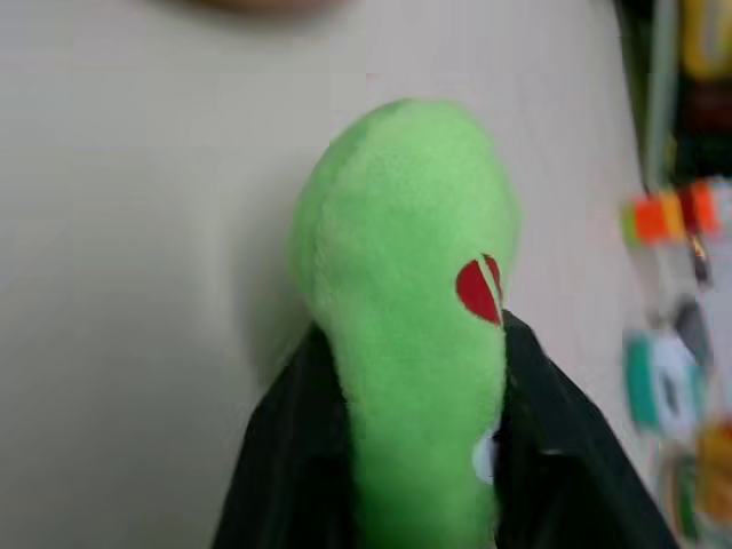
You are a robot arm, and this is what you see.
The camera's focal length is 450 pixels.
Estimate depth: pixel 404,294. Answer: Looks like 0.063 metres.
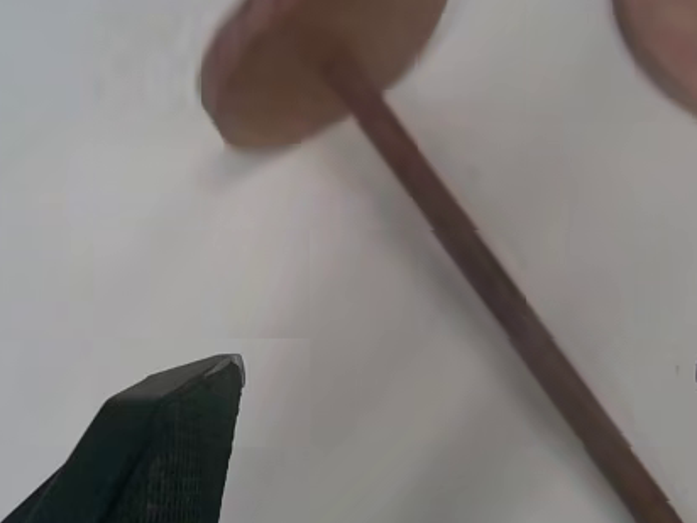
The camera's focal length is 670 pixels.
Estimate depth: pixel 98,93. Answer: Looks like 0.280 metres.
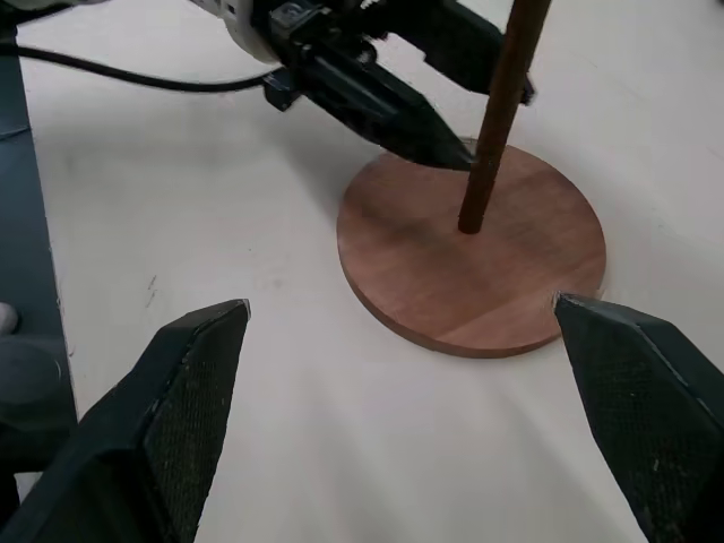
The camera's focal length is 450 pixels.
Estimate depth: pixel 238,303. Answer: Looks like 0.097 metres.
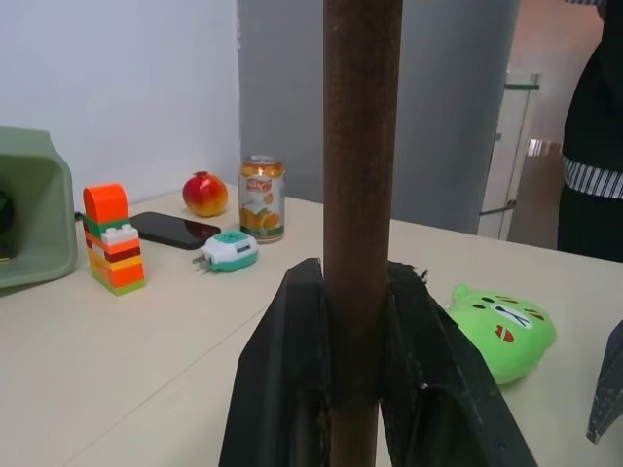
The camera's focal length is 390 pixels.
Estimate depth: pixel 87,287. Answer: Looks like 0.405 metres.
